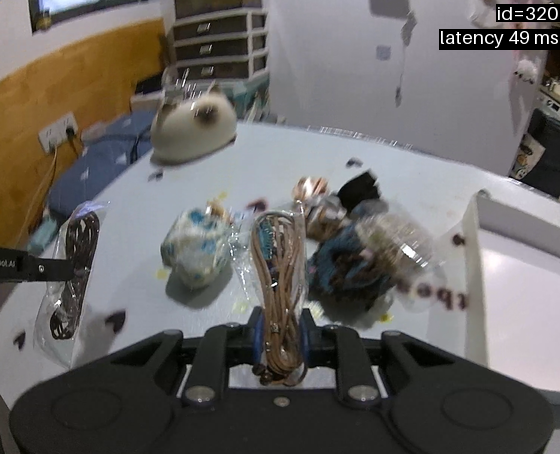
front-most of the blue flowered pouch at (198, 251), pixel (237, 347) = Pixel (237, 347)
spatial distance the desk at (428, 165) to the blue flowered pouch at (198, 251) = 17.8 in
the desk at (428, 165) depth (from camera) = 19.0 in
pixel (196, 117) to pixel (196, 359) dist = 19.1 in
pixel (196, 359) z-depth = 2.7 in
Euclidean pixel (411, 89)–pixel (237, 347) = 46.7 in
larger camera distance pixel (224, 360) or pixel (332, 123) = Pixel (332, 123)
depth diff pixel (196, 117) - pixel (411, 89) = -18.8 in
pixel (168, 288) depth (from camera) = 11.9 in
